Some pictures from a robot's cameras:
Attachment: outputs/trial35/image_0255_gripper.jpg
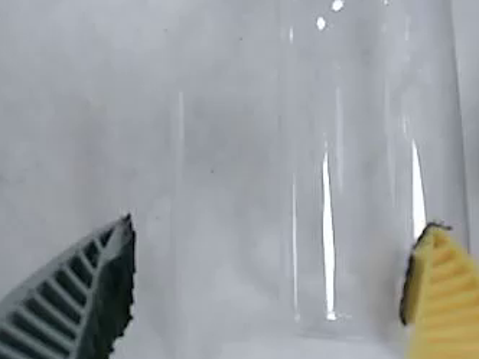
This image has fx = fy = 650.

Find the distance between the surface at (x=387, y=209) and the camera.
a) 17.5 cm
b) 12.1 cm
a
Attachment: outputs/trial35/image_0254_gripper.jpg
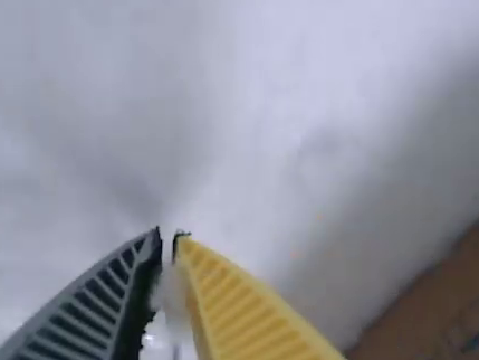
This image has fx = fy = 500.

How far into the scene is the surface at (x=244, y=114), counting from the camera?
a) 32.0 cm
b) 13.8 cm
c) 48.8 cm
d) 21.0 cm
b
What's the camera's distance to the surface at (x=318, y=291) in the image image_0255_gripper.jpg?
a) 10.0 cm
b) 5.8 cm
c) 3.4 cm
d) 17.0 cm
d
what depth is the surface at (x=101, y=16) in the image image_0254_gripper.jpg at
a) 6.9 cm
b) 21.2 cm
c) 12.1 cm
c
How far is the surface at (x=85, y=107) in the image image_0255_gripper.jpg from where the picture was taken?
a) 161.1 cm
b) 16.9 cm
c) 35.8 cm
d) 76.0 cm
b
